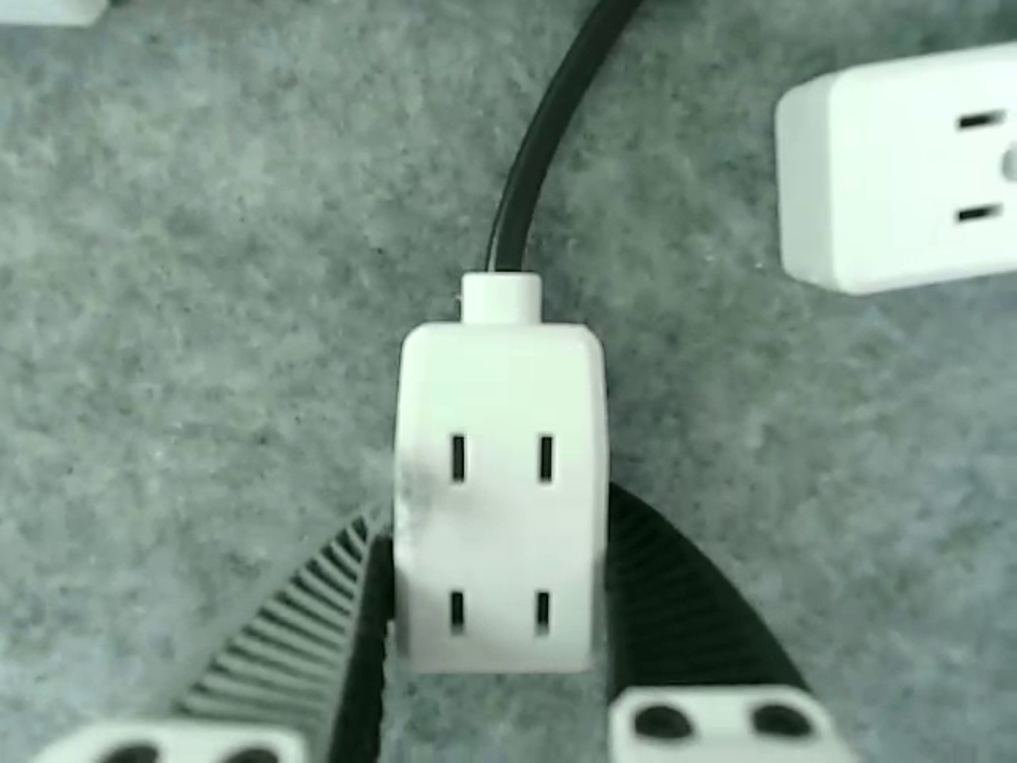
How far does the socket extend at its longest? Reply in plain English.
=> The span of the socket along its longest direction is 54 mm.
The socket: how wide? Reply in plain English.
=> From the image, the width of the socket is estimated at 29 mm.
